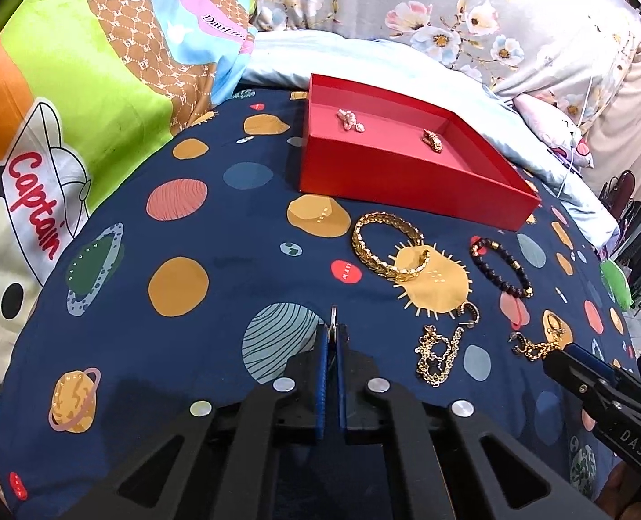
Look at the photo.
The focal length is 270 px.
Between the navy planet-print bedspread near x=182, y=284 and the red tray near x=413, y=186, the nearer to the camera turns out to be the navy planet-print bedspread.
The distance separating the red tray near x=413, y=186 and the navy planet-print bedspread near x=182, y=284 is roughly 17.9 centimeters.
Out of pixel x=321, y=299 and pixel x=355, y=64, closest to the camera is pixel x=321, y=299.
